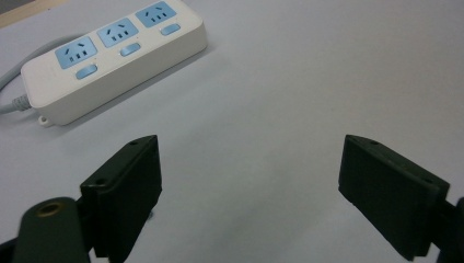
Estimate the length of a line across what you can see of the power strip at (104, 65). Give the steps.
True span ≈ 16.3 cm
Edge pixels: (30, 100), (202, 20)
Apparent span = √((202 − 30)² + (100 − 20)²) = 190 px
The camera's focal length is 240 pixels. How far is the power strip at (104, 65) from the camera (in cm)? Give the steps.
Depth = focal length × true span ÷ apparent span = 240 × 16.3 ÷ 190 = 20.6 cm
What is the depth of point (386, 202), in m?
0.076
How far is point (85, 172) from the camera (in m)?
0.187
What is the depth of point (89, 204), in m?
0.065
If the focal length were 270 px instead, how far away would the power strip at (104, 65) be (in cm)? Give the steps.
Depth = focal length × true span ÷ apparent span = 270 × 16.3 ÷ 190 = 23.2 cm
